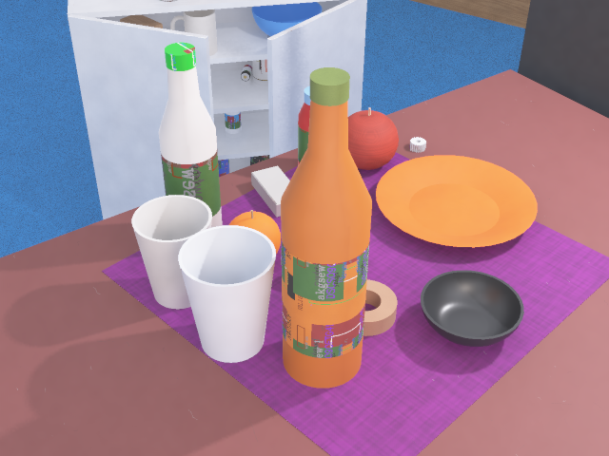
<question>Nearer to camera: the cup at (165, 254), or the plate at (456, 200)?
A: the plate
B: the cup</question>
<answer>B</answer>
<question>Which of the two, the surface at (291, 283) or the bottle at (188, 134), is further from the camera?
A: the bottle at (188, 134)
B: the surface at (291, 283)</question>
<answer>A</answer>
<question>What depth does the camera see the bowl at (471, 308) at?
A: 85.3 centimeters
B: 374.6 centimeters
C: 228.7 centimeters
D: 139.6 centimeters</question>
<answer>A</answer>
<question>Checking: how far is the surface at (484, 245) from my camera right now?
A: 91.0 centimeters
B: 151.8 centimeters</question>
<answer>A</answer>
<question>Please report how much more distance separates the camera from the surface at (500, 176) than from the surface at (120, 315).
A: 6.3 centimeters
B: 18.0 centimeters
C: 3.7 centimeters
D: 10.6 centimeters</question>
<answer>B</answer>
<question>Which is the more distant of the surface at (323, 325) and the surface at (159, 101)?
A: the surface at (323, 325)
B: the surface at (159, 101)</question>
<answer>B</answer>
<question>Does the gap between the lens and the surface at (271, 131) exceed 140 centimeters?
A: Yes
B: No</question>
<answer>A</answer>
